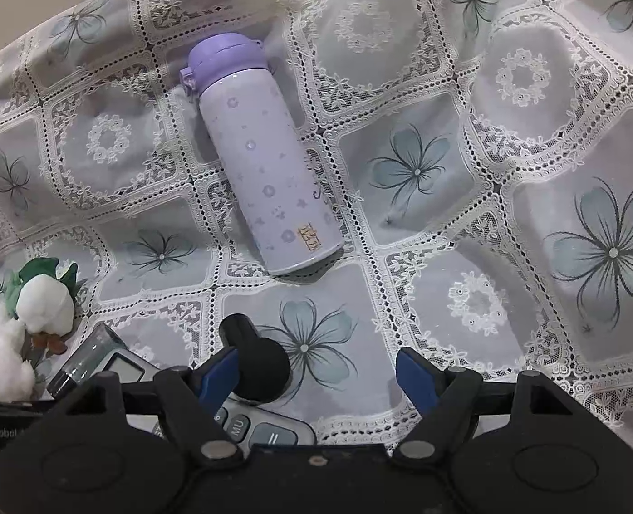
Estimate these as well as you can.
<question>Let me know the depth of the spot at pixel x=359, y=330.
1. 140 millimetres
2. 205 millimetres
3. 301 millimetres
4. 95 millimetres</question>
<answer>2.</answer>
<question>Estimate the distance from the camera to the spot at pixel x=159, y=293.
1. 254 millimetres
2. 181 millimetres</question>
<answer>1.</answer>
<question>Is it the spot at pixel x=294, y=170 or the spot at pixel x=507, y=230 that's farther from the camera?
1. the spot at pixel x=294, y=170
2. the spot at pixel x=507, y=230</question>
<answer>1.</answer>
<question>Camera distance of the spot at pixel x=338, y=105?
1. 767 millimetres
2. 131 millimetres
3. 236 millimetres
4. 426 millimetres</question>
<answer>3.</answer>
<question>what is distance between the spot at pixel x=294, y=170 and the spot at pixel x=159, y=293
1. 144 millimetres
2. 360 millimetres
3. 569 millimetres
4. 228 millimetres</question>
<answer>1.</answer>
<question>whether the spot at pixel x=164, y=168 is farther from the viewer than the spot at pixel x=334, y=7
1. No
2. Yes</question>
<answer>2.</answer>
